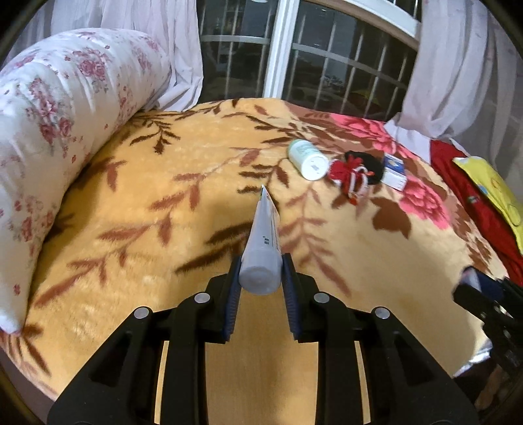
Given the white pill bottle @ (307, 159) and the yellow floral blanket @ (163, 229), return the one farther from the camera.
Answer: the white pill bottle
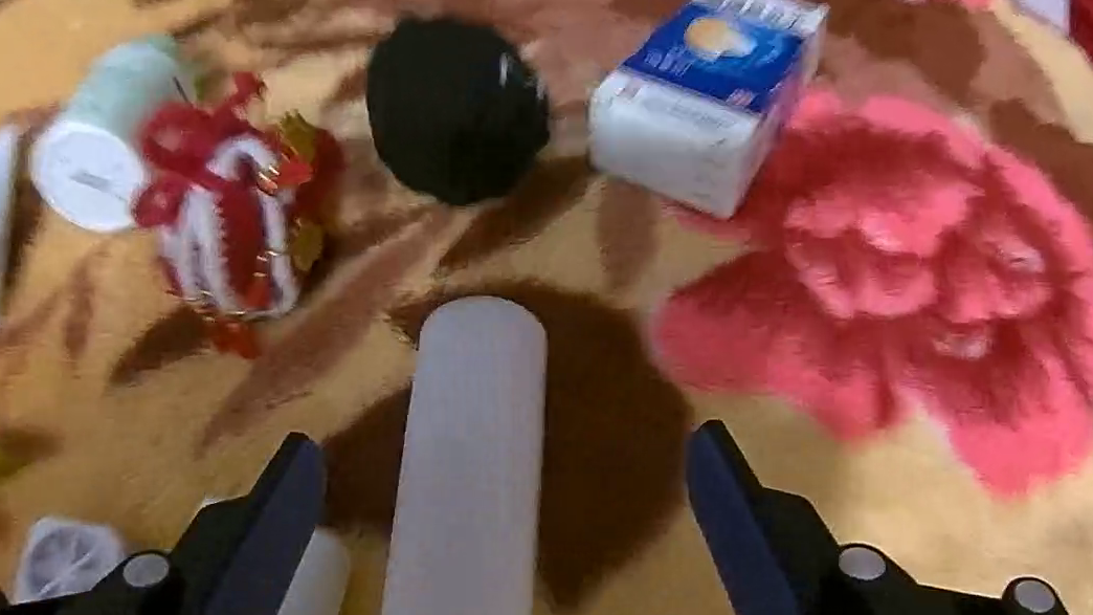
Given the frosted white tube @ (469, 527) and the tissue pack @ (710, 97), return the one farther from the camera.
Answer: the tissue pack
